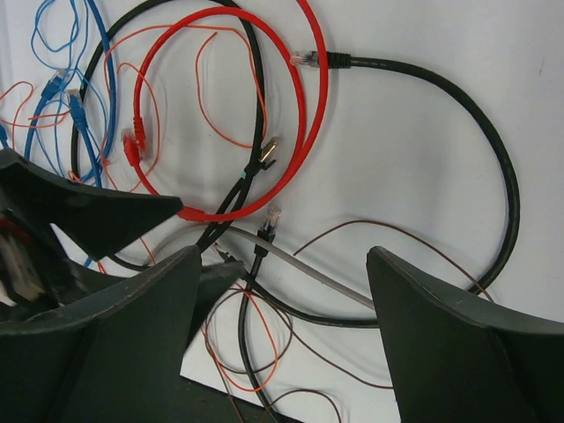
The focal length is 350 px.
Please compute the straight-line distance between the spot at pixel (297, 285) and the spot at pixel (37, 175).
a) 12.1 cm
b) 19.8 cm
b

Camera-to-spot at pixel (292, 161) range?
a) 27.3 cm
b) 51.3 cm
a

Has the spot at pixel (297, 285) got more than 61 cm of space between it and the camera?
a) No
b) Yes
a

